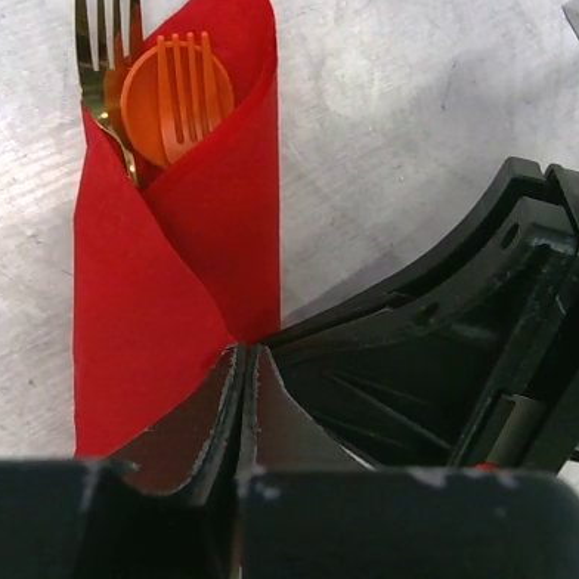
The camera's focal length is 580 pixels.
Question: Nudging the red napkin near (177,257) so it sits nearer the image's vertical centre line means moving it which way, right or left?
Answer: right

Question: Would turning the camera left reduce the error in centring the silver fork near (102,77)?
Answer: yes

